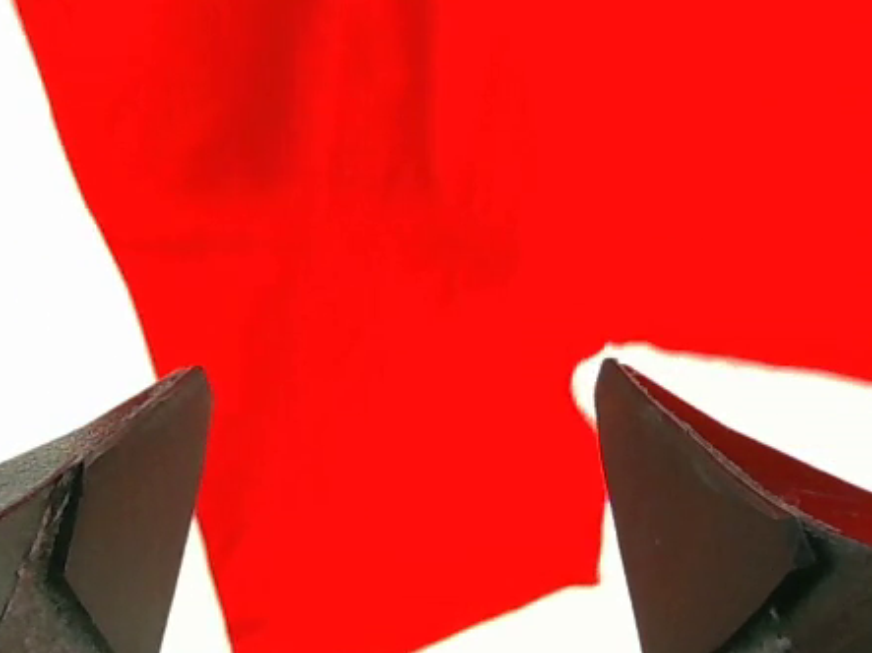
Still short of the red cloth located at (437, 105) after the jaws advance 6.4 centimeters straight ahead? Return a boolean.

true

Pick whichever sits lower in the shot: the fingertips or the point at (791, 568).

the point at (791, 568)

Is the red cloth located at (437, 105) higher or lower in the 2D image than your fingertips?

higher

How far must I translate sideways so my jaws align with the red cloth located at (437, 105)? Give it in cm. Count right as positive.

1.2

